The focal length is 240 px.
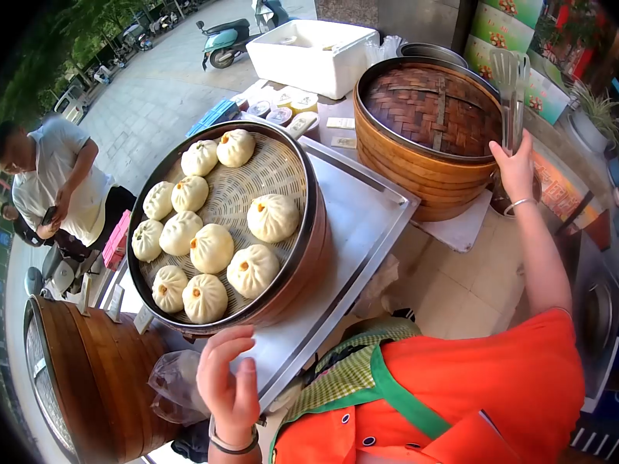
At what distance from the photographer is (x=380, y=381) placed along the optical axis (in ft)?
0.660

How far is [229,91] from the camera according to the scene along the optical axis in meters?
2.584

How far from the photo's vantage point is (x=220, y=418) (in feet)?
0.562

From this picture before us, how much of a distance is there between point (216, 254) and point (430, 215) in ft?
1.783

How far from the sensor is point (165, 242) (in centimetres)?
37.4

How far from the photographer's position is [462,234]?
0.569 meters

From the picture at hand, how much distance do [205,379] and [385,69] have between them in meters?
0.749

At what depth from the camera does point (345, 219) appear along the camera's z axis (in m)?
0.539

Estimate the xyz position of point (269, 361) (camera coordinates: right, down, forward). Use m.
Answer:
(-0.093, 0.288, 0.467)

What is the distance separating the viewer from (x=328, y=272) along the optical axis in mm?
526

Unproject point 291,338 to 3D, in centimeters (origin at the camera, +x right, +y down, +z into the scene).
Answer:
(-4.3, 23.6, 49.1)

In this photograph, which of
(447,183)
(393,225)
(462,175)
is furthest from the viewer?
(393,225)

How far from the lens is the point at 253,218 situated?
356 mm

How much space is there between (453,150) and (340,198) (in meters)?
0.284

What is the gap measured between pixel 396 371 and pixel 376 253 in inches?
12.01

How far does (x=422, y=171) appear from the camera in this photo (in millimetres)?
432

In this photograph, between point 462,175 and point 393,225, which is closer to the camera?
point 462,175

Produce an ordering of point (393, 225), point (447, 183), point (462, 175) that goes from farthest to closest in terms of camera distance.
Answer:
point (393, 225) → point (447, 183) → point (462, 175)

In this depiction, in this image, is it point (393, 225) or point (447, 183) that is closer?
point (447, 183)

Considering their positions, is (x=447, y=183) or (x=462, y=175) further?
(x=447, y=183)

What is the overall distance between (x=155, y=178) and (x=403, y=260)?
4.237 ft

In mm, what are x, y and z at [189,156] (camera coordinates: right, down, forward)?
(-255, -160, 436)

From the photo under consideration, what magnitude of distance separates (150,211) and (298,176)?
321 mm
